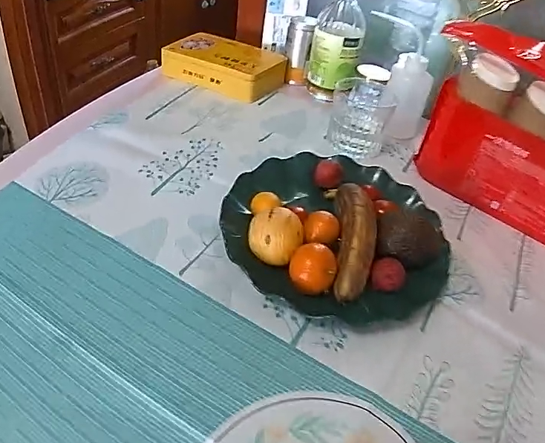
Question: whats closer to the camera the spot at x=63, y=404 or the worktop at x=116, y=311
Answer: spot at x=63, y=404

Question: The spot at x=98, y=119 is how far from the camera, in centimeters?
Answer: 62.0

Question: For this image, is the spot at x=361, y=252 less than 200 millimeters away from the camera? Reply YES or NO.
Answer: NO.

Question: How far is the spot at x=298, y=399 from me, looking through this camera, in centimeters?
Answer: 35.1

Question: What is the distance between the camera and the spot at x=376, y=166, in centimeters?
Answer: 60.0

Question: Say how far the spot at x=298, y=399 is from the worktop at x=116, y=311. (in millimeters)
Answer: 182

